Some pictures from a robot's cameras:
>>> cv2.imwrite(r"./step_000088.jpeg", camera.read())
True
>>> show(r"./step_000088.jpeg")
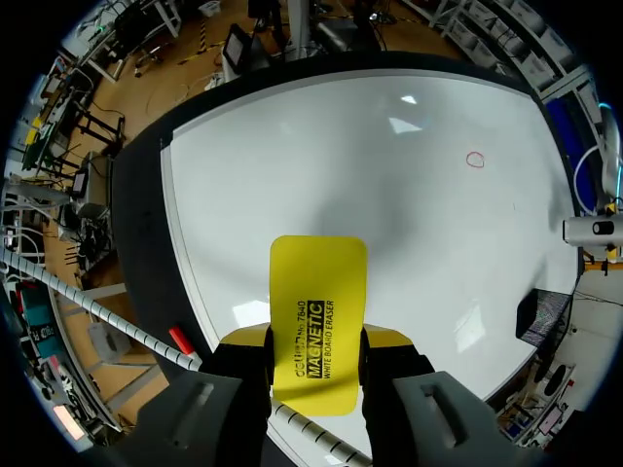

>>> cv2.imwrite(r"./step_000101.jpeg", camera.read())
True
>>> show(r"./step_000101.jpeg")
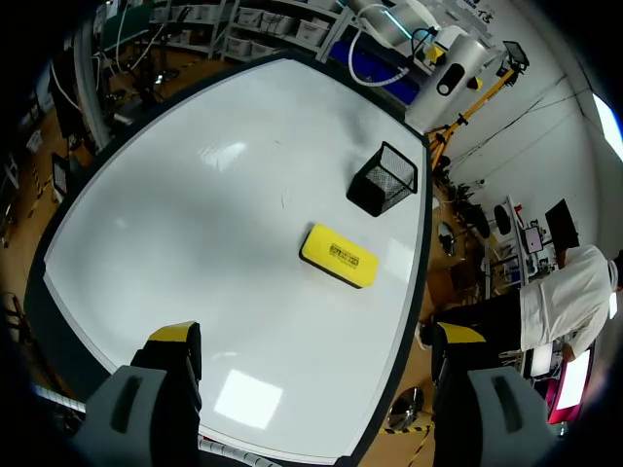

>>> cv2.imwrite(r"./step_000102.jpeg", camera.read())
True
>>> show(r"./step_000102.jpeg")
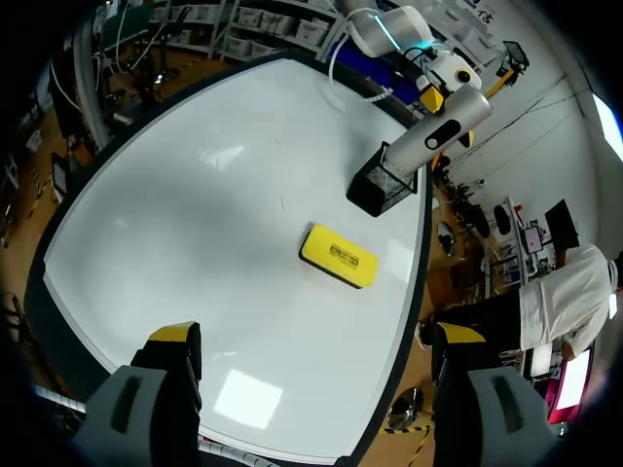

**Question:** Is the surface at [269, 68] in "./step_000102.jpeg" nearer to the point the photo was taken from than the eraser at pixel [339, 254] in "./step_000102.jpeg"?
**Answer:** nope

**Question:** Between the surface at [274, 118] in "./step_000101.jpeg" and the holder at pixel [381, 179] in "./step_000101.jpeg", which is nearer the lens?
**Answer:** the holder at pixel [381, 179] in "./step_000101.jpeg"

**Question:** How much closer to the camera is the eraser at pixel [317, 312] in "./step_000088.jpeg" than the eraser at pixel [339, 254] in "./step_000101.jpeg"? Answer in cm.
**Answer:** 18.6 centimetres

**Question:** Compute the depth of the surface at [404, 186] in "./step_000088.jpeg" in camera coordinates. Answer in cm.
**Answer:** about 19.7 centimetres

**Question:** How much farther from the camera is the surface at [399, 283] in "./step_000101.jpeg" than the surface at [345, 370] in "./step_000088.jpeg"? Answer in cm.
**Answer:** 24.5 centimetres

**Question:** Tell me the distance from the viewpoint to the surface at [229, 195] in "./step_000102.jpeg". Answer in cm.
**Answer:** about 26.8 centimetres

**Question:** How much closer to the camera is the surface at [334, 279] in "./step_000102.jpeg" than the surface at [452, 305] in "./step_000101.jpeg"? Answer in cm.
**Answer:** 106.9 centimetres

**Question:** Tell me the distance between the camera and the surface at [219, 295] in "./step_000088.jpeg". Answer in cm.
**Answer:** about 19.1 centimetres

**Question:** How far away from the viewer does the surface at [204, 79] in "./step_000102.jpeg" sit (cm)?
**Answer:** about 33.5 centimetres

